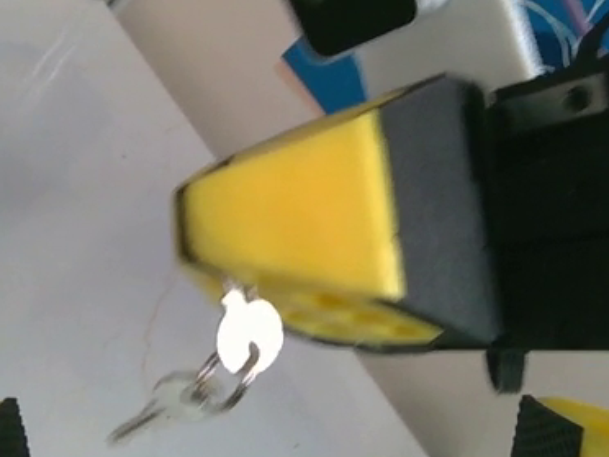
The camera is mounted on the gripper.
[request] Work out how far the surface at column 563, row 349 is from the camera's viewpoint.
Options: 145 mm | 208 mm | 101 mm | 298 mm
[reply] 145 mm
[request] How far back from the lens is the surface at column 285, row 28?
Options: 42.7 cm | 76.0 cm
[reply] 76.0 cm
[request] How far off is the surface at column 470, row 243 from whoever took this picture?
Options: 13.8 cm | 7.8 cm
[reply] 13.8 cm
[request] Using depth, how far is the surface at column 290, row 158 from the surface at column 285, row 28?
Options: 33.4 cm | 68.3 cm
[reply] 68.3 cm
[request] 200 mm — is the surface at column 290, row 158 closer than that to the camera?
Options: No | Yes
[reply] Yes
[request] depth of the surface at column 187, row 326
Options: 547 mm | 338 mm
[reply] 547 mm
